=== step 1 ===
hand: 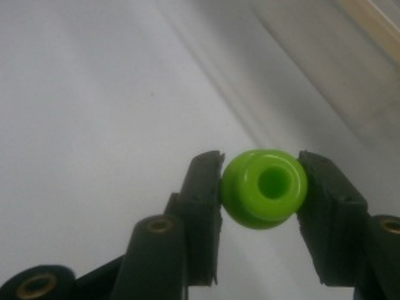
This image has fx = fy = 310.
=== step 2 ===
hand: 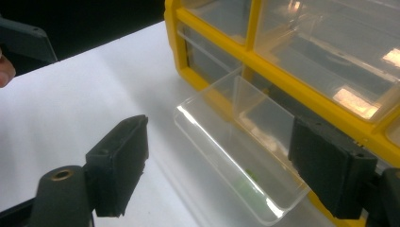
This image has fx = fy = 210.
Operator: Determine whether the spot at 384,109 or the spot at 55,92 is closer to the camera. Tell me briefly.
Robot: The nearer one is the spot at 384,109.
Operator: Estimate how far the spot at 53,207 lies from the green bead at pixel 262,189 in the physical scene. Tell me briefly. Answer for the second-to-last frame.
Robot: About 0.124 meters, straight-line.
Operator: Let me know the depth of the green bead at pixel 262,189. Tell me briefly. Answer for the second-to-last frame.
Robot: Looks like 0.083 meters.
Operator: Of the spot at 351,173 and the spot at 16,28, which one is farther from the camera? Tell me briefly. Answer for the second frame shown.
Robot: The spot at 16,28, it's more distant.
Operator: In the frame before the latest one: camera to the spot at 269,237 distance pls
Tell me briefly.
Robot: Somewhere near 0.159 meters.
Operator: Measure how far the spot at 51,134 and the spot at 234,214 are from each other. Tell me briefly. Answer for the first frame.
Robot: That's roughly 0.137 meters.
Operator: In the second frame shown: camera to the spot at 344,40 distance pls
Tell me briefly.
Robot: Maybe 0.132 meters.
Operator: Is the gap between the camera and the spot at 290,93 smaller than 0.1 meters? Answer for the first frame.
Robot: nope
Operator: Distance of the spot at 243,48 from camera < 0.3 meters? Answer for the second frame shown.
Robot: yep
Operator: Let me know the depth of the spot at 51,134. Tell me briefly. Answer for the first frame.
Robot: Depth: 0.182 meters.
